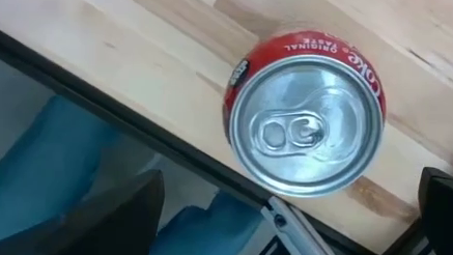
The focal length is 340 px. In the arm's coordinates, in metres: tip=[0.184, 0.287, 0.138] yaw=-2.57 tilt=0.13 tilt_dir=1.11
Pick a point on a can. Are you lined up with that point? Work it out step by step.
Can: at (303, 110)
Spot straight below the gripper: (297, 155)
Offset right in the picture ≈ 0.002 m
Offset up in the picture ≈ 0.018 m
Picture right, in the arm's axes = (cos(yaw), sin(yaw)) = (cos(-2.57), sin(-2.57)) = (-0.841, -0.541)
Picture up, in the arm's axes = (-sin(yaw), cos(yaw)) = (0.541, -0.841)
Move = offset right * picture right + offset up * picture up = 0.002 * (-0.841, -0.541) + 0.018 * (0.541, -0.841) = (0.008, -0.016) m
Target = tip + move = (0.184, 0.287) + (0.008, -0.016) = (0.192, 0.271) m
Length of the move = sqrt(0.008^2 + (-0.016)^2) = 0.018 m
Lined up (within 0.02 m)? 0.018 < 0.02, so yes
